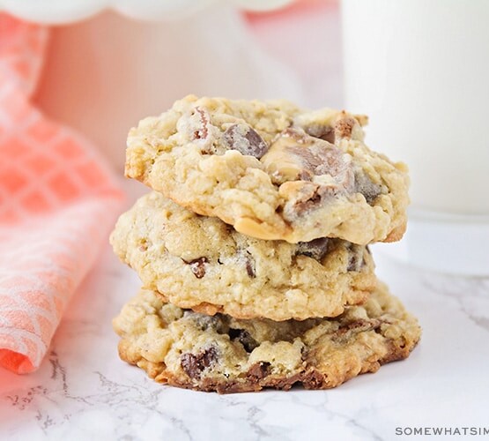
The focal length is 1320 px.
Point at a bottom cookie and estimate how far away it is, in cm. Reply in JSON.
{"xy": [262, 344], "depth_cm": 31.9}
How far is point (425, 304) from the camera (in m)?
0.369
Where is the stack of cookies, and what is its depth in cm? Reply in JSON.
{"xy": [259, 247], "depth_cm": 31.2}
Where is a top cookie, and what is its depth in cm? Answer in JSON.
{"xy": [271, 169], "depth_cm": 31.5}
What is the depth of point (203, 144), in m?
0.319
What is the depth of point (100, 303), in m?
0.377
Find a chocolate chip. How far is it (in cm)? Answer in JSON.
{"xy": [245, 140], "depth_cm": 32.4}
